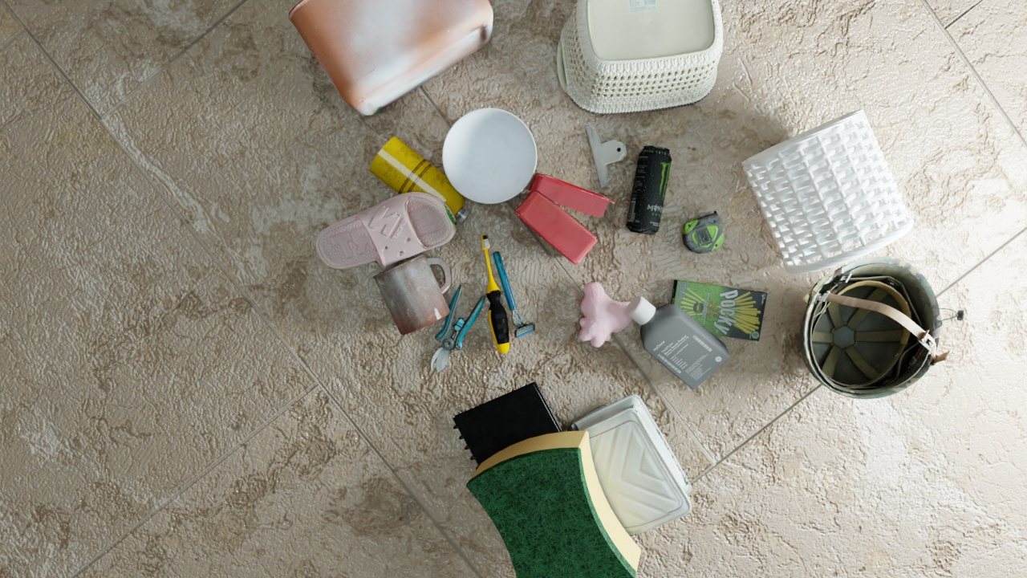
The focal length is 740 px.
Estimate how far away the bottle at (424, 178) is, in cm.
116.0
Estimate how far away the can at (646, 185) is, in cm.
117.4
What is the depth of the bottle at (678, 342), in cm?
117.4
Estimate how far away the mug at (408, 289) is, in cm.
117.4
